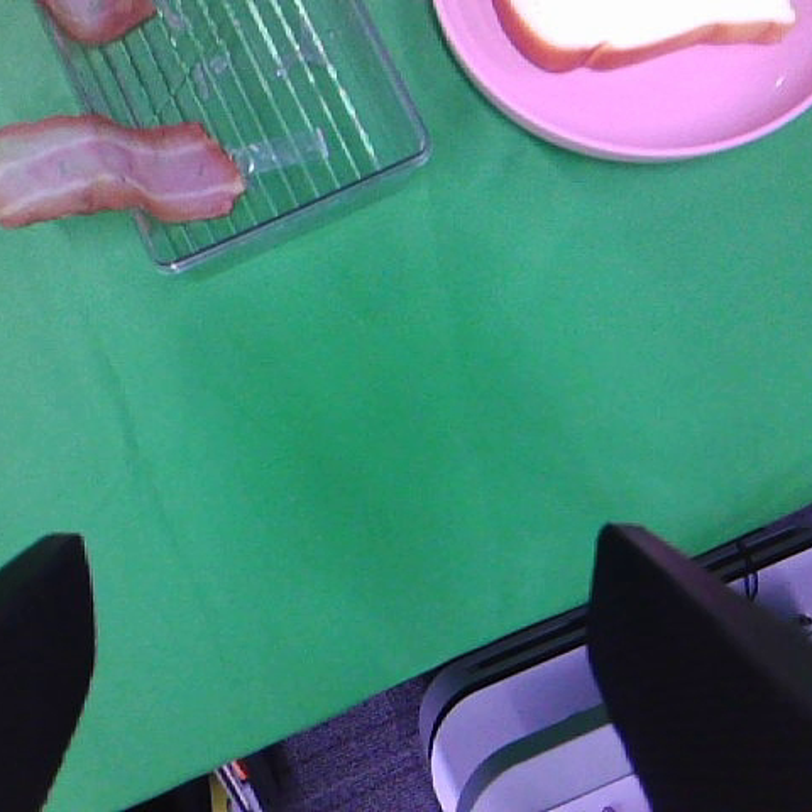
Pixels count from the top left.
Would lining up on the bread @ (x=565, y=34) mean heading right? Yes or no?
Yes
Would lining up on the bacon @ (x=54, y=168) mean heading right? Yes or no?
No
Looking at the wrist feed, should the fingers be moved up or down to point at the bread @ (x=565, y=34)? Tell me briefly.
It's up.
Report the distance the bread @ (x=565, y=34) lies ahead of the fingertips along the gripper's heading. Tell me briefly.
Around 0.319 m to go.
